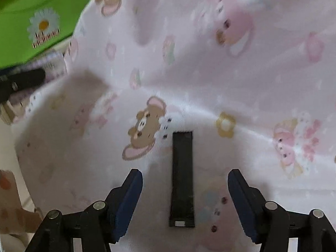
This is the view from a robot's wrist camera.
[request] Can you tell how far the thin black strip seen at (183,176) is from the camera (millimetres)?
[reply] 156 millimeters
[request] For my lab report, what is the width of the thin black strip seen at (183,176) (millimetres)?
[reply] 20 millimeters
